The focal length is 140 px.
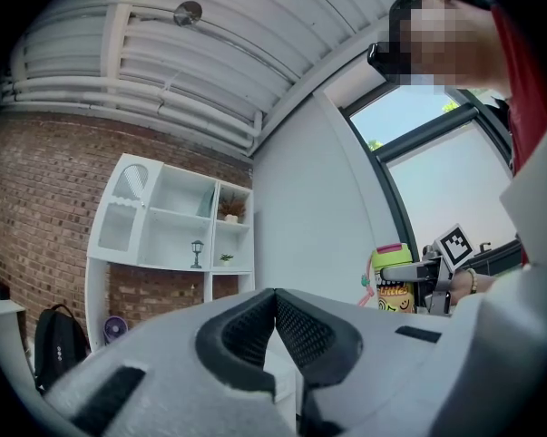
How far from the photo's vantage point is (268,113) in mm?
1437

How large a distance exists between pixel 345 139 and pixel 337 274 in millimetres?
794

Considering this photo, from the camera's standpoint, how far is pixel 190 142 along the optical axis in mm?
1275

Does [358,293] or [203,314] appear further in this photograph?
[358,293]

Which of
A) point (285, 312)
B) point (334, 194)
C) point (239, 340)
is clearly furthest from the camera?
point (334, 194)

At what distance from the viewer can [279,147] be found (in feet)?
4.386

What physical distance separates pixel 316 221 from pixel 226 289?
88.7 cm

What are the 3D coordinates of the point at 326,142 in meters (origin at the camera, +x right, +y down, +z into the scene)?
(0.373, -0.541, 0.869)

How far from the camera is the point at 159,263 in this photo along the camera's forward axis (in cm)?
74.2

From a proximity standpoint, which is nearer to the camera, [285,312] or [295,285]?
[285,312]

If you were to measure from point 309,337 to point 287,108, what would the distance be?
1.689 metres

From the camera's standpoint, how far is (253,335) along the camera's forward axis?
0.073 meters

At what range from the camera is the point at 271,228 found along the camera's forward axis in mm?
1164

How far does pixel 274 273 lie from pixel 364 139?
1.340 meters

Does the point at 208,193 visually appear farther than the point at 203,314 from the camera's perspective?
Yes

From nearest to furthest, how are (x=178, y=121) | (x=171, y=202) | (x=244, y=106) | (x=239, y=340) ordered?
(x=239, y=340) < (x=171, y=202) < (x=178, y=121) < (x=244, y=106)

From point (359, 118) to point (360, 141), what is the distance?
1.363 feet

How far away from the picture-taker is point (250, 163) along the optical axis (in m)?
1.763

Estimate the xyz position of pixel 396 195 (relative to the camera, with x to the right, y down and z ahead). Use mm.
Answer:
(754, -146, 665)

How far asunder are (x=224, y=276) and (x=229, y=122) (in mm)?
1383

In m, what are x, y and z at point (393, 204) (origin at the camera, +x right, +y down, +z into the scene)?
(0.705, -0.087, 0.654)

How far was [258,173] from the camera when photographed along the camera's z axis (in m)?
1.588

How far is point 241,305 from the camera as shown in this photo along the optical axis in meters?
0.078
